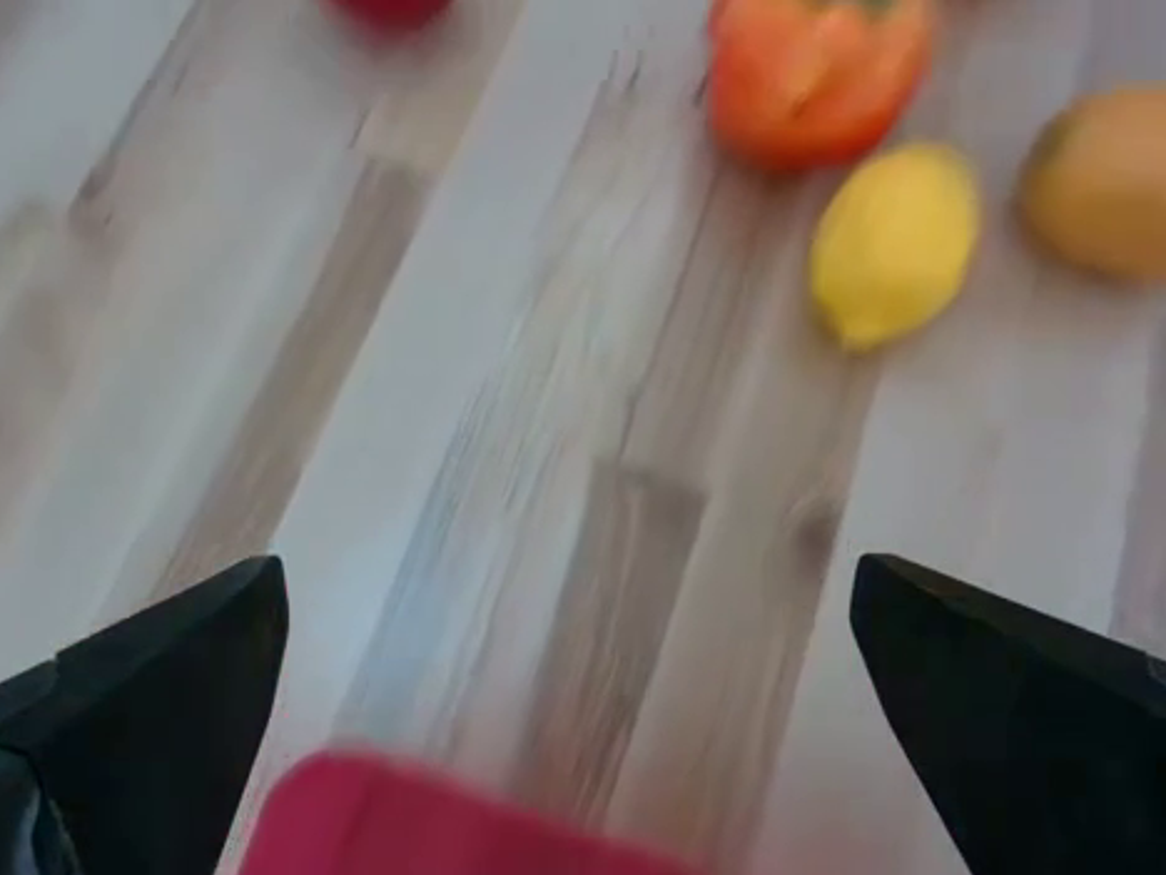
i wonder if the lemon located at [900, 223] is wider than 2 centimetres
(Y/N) Y
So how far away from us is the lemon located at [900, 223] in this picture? ~25.3 centimetres
